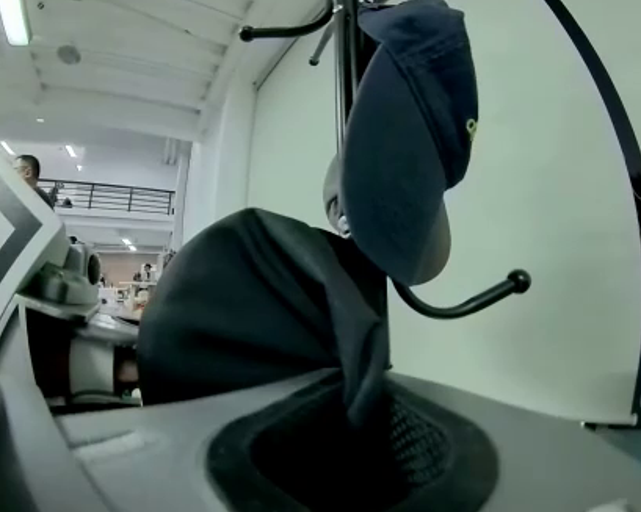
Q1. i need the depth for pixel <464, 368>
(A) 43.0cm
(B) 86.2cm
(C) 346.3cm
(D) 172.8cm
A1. A

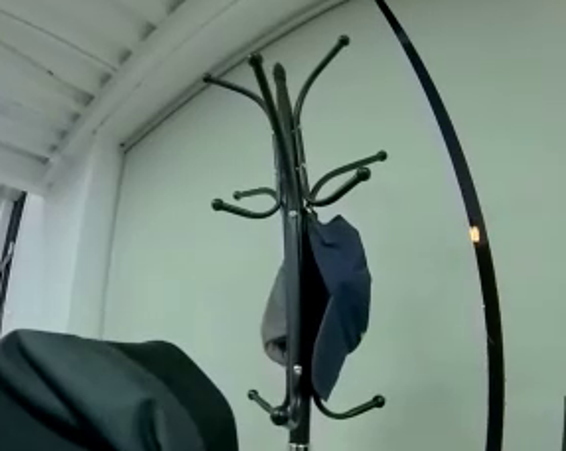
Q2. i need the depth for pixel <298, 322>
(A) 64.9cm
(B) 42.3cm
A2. B

